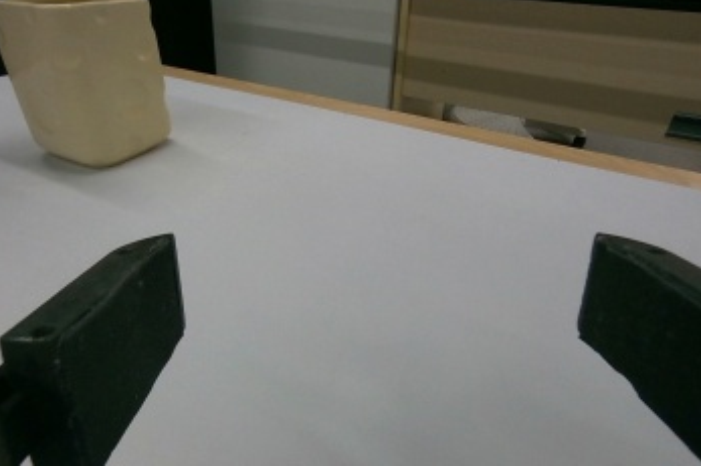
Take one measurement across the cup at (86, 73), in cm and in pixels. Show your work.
Real span ≈ 9.7 cm
Opposite edges: (15, 88), (158, 59)
Apparent span = sqrt((158 - 15)^2 + (88 - 59)^2) = 146 px
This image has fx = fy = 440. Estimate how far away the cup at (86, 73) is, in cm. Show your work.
Depth = focal length * real span / apparent span = 440 * 9.7 / 146 = 29.2 cm
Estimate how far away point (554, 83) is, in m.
1.24
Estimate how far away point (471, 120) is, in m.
1.92
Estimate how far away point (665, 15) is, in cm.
104.3
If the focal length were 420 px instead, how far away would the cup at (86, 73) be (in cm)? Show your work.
Depth = focal length * real span / apparent span = 420 * 9.7 / 146 = 27.9 cm
